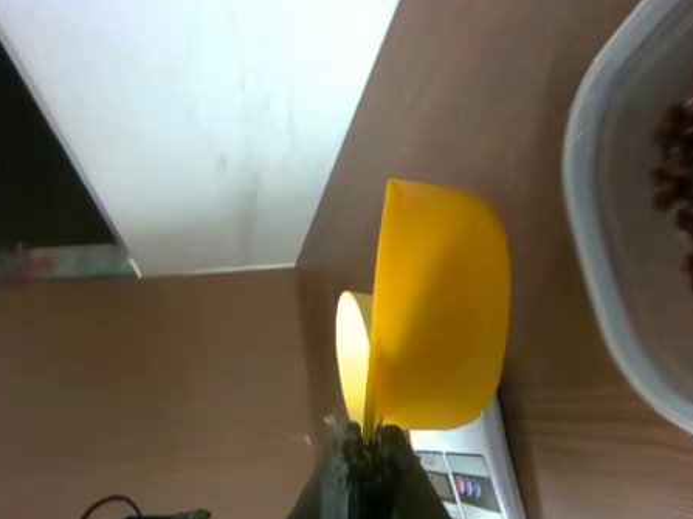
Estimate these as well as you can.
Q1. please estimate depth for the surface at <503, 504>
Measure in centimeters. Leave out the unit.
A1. 32.2

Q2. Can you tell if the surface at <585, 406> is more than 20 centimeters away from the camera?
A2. yes

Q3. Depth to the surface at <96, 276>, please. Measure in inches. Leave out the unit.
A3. 47.1

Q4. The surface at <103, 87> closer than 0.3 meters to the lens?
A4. no

